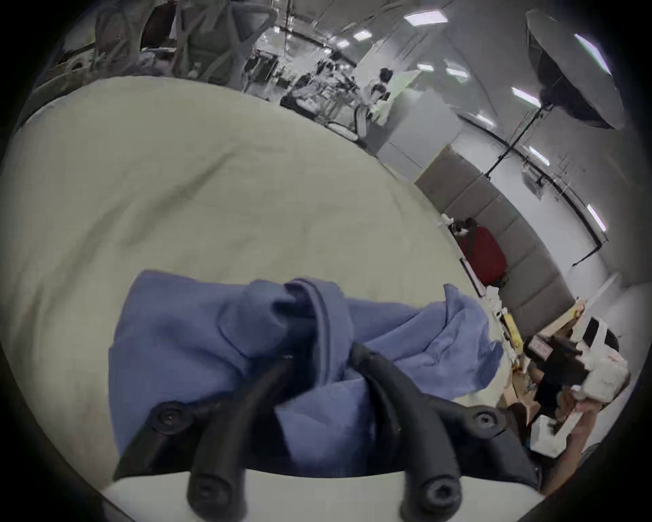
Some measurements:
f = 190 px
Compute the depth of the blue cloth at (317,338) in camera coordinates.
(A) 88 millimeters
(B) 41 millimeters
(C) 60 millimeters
(A)

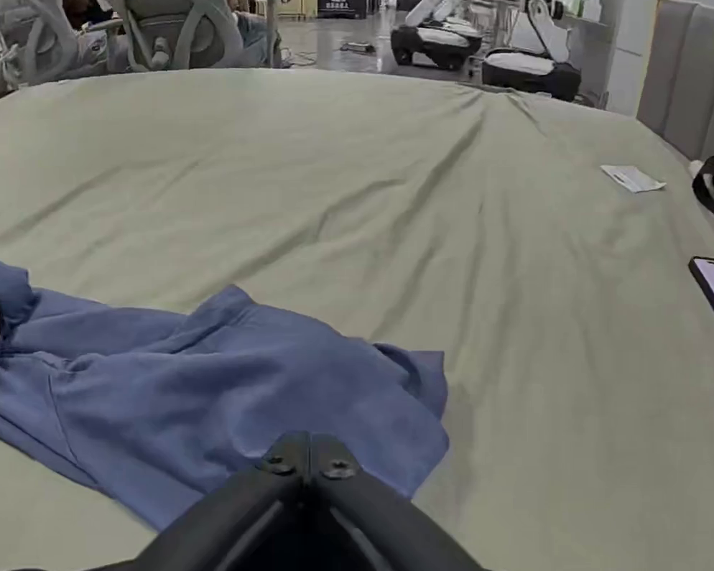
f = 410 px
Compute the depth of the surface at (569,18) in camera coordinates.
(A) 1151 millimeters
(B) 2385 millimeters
(B)

